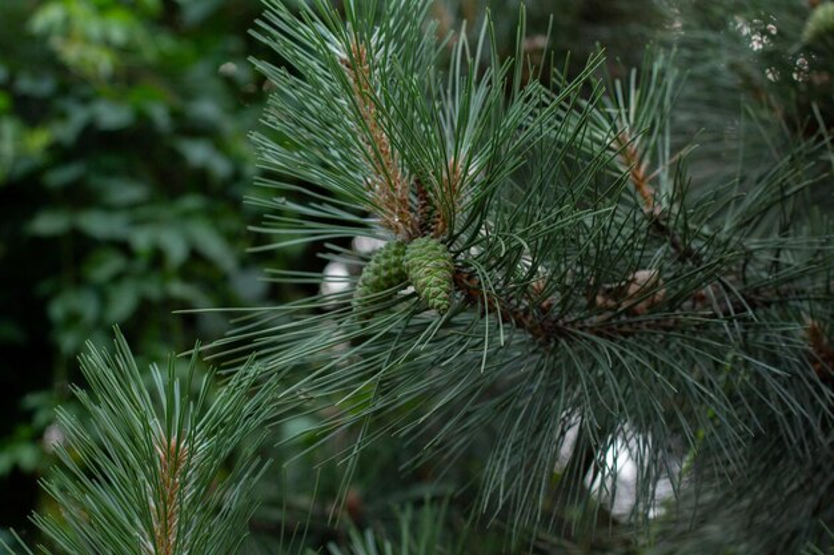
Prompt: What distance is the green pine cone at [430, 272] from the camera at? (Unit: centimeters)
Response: 96.1

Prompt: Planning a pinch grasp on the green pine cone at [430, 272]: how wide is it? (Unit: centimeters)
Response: 3.1

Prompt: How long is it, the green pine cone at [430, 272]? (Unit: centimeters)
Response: 5.2

